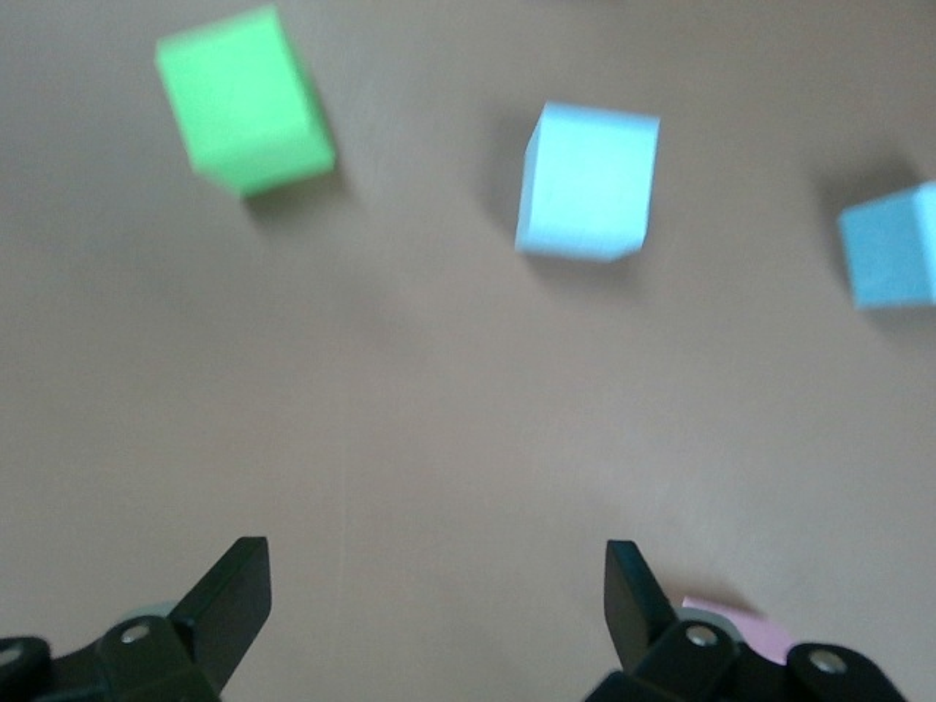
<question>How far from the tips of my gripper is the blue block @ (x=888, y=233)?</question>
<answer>0.320 m.</answer>
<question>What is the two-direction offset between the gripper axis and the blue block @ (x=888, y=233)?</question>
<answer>Right: 0.246 m, up: 0.119 m.</answer>
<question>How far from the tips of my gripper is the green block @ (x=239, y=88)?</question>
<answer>0.250 m.</answer>
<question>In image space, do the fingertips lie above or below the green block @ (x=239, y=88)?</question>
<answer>Below.</answer>
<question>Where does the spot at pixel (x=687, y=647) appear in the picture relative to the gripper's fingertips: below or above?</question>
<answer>Below.</answer>
